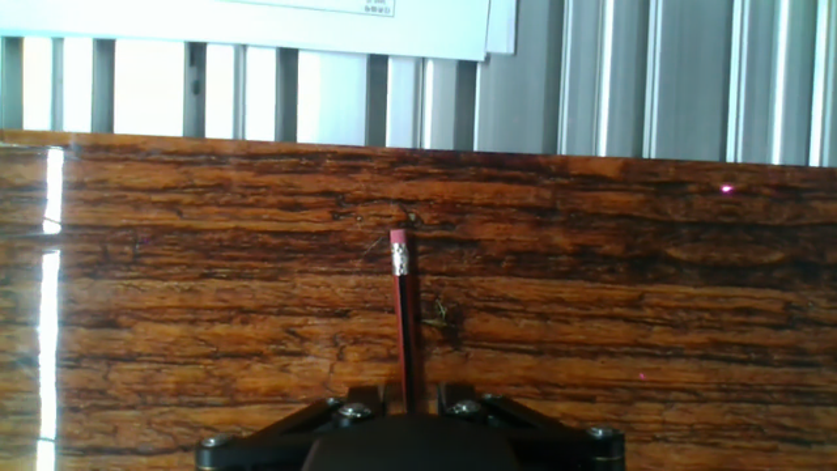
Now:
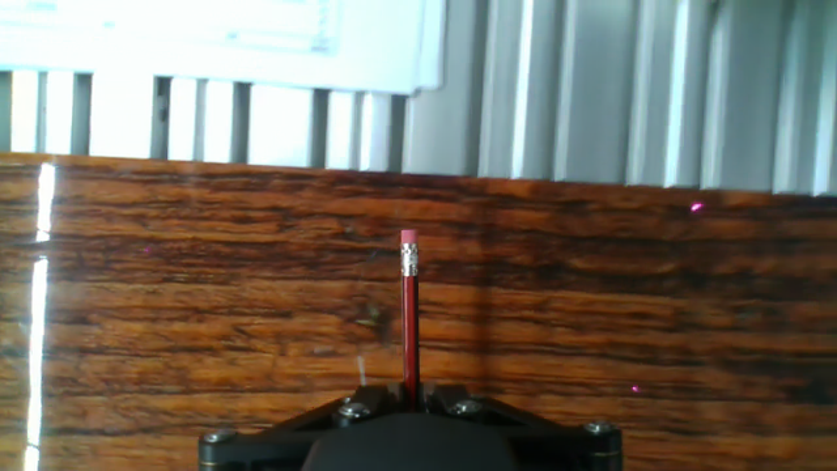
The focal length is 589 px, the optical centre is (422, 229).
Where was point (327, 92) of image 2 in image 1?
[384, 59]
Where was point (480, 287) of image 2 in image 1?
[563, 281]
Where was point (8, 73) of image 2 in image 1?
[18, 40]
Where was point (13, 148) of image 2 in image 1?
[25, 126]
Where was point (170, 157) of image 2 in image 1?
[207, 135]
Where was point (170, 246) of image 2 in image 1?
[209, 238]
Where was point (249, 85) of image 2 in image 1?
[295, 52]
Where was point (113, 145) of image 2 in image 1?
[140, 123]
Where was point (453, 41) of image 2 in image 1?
out of view
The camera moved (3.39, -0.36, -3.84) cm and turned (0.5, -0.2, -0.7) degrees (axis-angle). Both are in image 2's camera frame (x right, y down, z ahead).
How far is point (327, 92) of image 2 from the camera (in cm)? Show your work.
Same point in image 1: (384, 59)
Lens distortion: small
With the camera's turn undone = (384, 59) rotated by (-0.5, 0.2, 0.7) degrees = (388, 64)
Parallax in x = 388 − 327 = 61 px
Pixels from centre = 388 − 422 = -34 px
Depth = (focal length × move right − pixels from centre × move ahead) / parallax = (589 × 3.39 − (-34) × (-3.84)) / 61 = (1996.71 − 130.56) / 61 = 1866.15 / 61 = 30.6 cm
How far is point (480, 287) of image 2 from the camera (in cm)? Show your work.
Same point in image 1: (563, 281)
Lens distortion: small
With the camera's turn undone = (563, 281) rotated by (-0.5, 0.2, 0.7) degrees = (565, 288)
Parallax in x = 565 − 480 = 85 px
Pixels from centre = 565 − 422 = 143 px
Depth = (focal length × move right − pixels from centre × move ahead) / parallax = (589 × 3.39 − 143 × (-3.84)) / 85 = (1996.71 − (-549.12)) / 85 = 2545.83 / 85 = 30.0 cm
